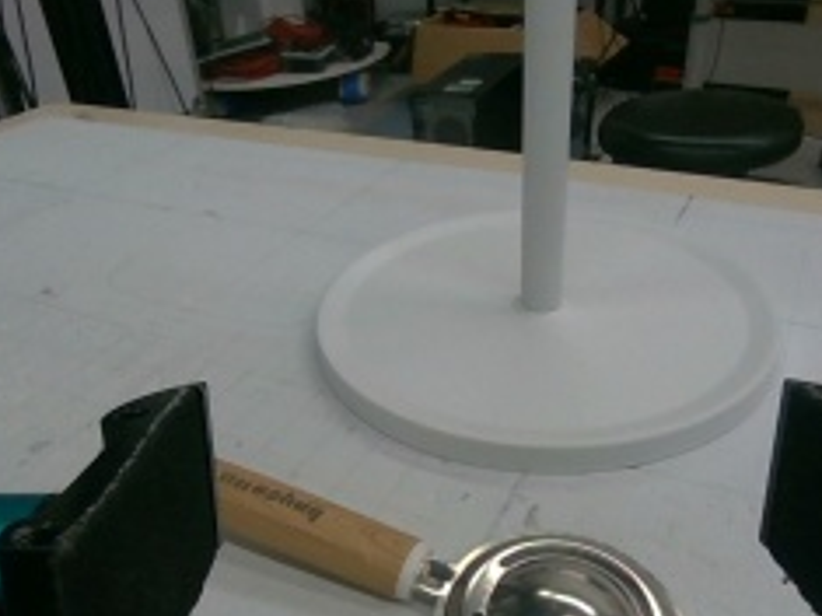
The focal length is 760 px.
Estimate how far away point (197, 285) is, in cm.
41.1
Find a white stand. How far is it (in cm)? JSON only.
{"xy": [529, 372], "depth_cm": 30.6}
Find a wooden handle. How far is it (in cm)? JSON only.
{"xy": [281, 519], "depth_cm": 23.8}
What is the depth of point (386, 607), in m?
0.232
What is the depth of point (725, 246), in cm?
40.1
